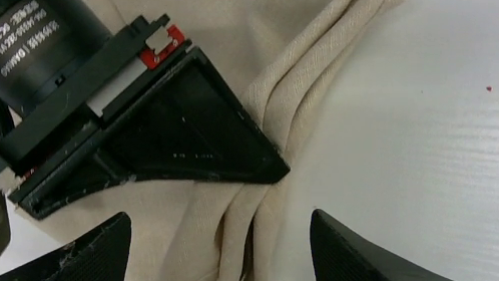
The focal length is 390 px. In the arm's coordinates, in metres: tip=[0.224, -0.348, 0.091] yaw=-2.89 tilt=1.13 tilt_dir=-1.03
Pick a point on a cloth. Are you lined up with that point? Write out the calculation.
Cloth: at (279, 21)
Going straight down, the gripper lands at: (292, 226)
Offset right in the image ≈ 0.003 m
Offset up in the image ≈ 0.113 m
Image right, in the arm's axes = (cos(yaw), sin(yaw)) = (cos(-2.89), sin(-2.89)) = (-0.969, -0.249)
Image up, in the arm's axes = (-sin(yaw), cos(yaw)) = (0.249, -0.969)
Move = offset right × image right + offset up × image up = 0.003 × (-0.969, -0.249) + 0.113 × (0.249, -0.969) = (0.025, -0.110) m
Target = tip + move = (0.224, -0.348) + (0.025, -0.110) = (0.249, -0.458) m
Distance to move = √(0.025² + (-0.110)²) = 0.113 m
Lined up (within 0.02 m)? 0.113 ≥ 0.02, so no
